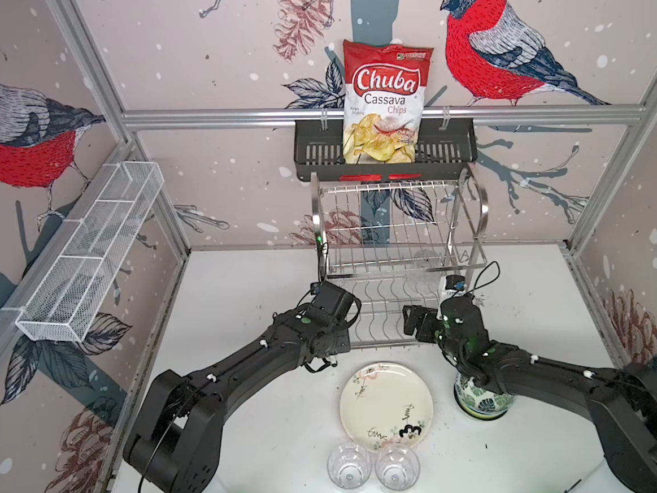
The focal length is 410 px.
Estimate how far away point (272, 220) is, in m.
1.216
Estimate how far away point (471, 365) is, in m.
0.694
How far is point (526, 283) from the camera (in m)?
1.168
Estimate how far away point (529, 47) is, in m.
0.869
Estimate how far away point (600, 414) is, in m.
0.471
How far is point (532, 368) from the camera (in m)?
0.604
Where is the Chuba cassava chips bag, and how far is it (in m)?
(385, 87), 0.841 m
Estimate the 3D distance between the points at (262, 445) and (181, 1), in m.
0.899
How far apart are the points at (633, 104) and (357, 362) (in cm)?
87.7
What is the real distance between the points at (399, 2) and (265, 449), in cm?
94.2
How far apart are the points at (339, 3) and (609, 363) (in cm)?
100.0
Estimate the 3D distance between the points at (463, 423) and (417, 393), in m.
0.116
